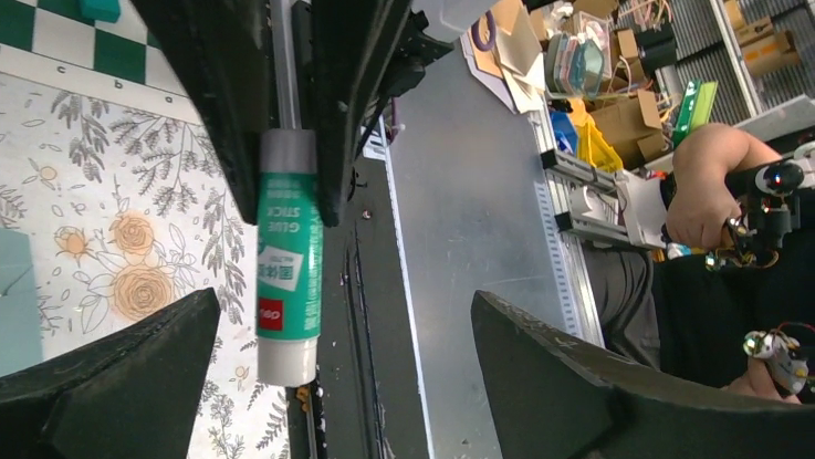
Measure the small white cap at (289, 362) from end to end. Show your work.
Real span ≈ 1.7 cm
Endpoints: (258, 362), (315, 362)
Span in pixels = 315 − 258 = 57 px
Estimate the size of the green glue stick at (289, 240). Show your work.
Real span ≈ 7.3 cm
Endpoints: (287, 386), (291, 131)
Span in pixels = √((291 − 287)² + (386 − 131)²) = 255 px
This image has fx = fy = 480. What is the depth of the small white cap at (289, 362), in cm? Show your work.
Depth = focal length × real span / span in pixels = 480 × 1.7 / 57 = 14.3 cm
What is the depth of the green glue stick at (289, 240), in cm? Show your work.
Depth = focal length × real span / span in pixels = 480 × 7.3 / 255 = 13.7 cm
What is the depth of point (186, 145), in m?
0.375
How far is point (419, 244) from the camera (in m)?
0.528
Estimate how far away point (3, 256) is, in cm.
27.5
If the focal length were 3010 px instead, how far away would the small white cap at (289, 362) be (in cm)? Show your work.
Depth = focal length × real span / span in pixels = 3010 × 1.7 / 57 = 89.8 cm
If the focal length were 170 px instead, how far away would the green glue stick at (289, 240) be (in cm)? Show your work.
Depth = focal length × real span / span in pixels = 170 × 7.3 / 255 = 4.9 cm
